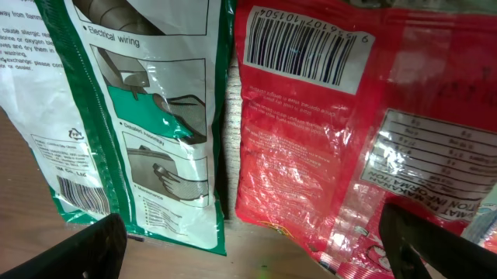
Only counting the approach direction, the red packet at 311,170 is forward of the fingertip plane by two centimetres.
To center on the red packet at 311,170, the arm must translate right.
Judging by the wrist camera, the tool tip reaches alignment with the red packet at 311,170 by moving up.
